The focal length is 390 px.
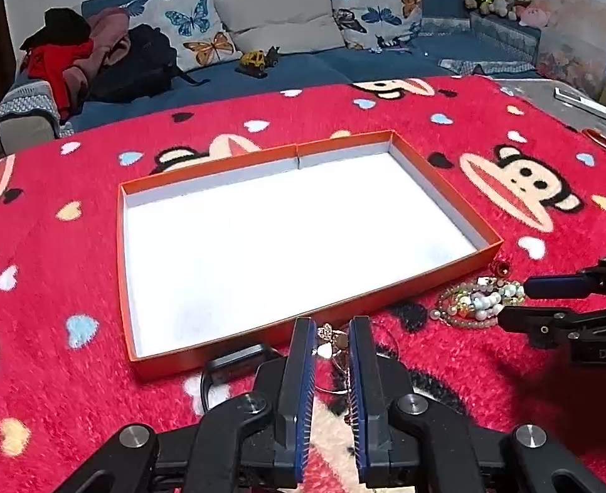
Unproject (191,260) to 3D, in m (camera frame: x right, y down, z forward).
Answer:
(-0.094, 0.013, 0.316)

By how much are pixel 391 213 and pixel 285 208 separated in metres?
0.101

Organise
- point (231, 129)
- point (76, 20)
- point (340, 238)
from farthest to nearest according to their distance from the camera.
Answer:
1. point (76, 20)
2. point (231, 129)
3. point (340, 238)

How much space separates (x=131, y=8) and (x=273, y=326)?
5.657ft

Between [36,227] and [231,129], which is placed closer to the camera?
[36,227]

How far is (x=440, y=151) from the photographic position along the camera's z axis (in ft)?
1.472

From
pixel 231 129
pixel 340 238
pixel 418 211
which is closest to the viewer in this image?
pixel 340 238

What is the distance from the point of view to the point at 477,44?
185.3cm

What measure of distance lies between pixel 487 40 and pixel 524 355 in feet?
7.644

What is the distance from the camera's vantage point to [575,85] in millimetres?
1438

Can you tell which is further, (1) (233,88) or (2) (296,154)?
(1) (233,88)

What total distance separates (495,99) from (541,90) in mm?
201

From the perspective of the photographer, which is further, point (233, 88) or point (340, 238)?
point (233, 88)

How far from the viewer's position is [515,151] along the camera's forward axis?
1.481 ft

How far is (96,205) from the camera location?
371 mm

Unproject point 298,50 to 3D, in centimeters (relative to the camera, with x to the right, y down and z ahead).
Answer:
(-3.5, -90.2, 162.5)

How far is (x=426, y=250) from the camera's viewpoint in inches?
12.94

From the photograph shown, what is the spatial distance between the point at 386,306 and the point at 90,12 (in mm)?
1863

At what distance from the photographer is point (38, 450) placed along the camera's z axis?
194 mm

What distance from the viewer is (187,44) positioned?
1460 millimetres

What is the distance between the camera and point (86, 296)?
0.290 m

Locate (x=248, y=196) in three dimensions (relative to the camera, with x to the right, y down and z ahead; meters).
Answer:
(-0.053, -0.048, 0.374)

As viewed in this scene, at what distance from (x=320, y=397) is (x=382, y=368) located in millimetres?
159
